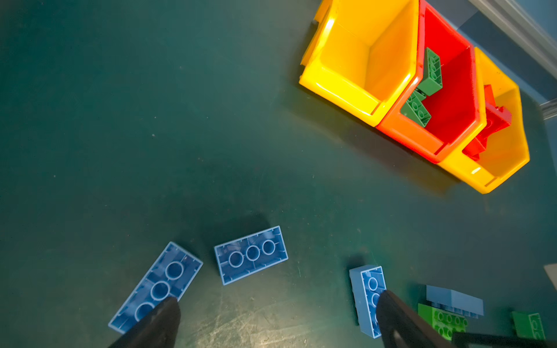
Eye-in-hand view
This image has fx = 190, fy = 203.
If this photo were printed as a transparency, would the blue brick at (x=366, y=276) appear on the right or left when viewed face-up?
right
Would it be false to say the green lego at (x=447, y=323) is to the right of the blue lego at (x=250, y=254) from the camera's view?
no
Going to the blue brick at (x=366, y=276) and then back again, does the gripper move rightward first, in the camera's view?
yes
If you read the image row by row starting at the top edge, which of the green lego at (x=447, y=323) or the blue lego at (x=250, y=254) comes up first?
the blue lego
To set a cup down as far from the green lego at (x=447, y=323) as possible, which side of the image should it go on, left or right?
left
